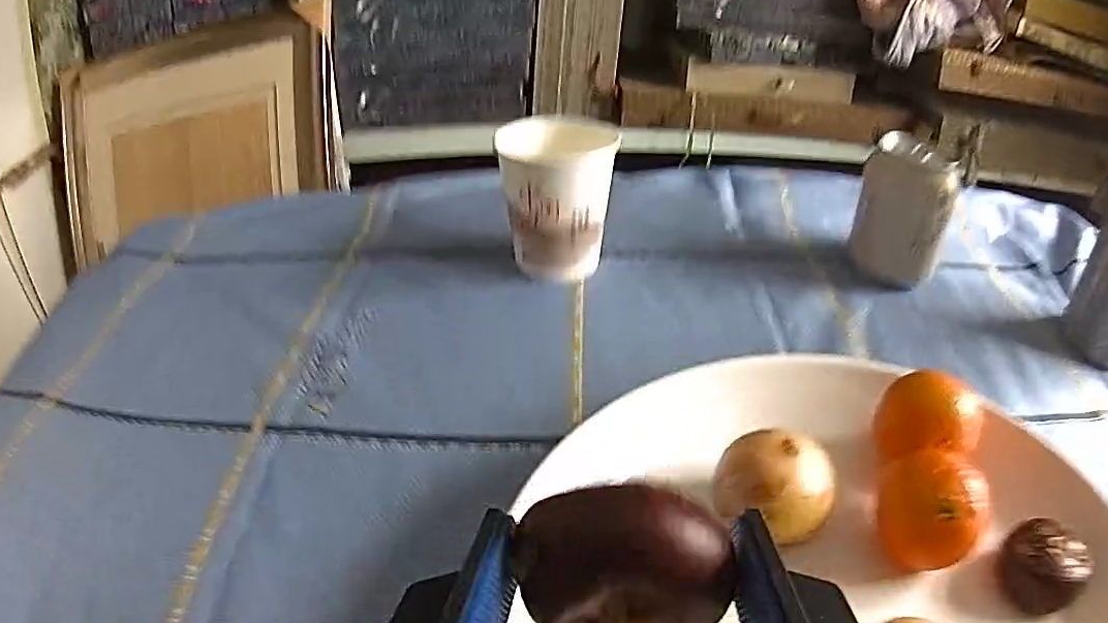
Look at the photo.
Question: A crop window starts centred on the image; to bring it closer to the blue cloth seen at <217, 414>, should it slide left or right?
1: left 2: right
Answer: 1

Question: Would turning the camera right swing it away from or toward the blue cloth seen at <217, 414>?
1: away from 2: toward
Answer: 1

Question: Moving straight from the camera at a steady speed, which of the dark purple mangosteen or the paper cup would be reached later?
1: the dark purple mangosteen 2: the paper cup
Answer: 2

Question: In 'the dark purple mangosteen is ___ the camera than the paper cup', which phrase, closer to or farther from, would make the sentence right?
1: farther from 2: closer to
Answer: 2

